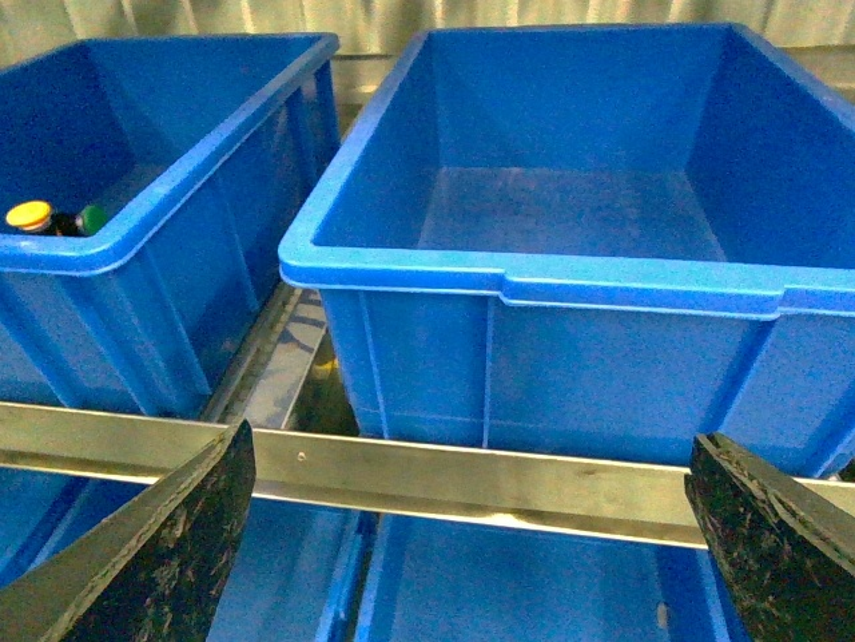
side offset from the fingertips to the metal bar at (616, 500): Right: 10.7 centimeters.
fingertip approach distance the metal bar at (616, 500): 15.4 centimeters.
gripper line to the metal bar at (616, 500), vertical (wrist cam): Down: 18.6 centimeters.
